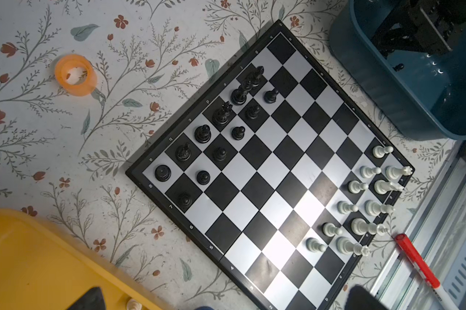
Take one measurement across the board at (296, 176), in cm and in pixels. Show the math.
Real size ~ 27.8 cm
Edges: (212, 260), (362, 112)
Size in the image = sqrt((362 - 212)**2 + (260 - 112)**2) = 211 px
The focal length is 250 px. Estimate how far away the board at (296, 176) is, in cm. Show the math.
Distance from the camera = focal length * real size / size in the image = 250 * 27.8 / 211 = 32.9 cm
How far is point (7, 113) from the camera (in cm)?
27.0
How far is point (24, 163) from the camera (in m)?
0.268
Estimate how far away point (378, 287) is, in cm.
33.9
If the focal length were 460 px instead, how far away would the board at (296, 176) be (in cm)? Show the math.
Distance from the camera = focal length * real size / size in the image = 460 * 27.8 / 211 = 60.6 cm
